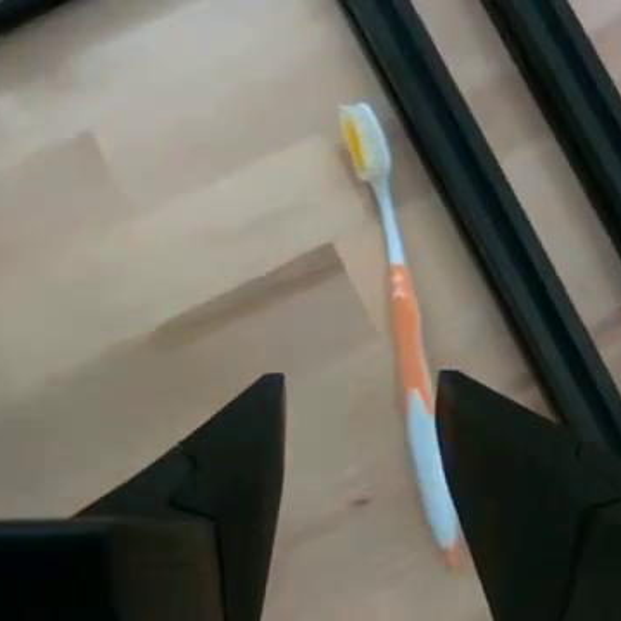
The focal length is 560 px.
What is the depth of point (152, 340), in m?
0.227
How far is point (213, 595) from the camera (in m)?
0.061
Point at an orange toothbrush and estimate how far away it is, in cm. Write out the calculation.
Position in the image: (399, 328)
Edges: (358, 104), (455, 563)
Span in the image = √((455 − 358)² + (563 − 104)²) = 469 px
Physical span ≈ 18.7 cm
Distance = focal length × physical span / span in the image = 560 × 18.7 / 469 = 22.3 cm
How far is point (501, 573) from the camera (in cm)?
8.0
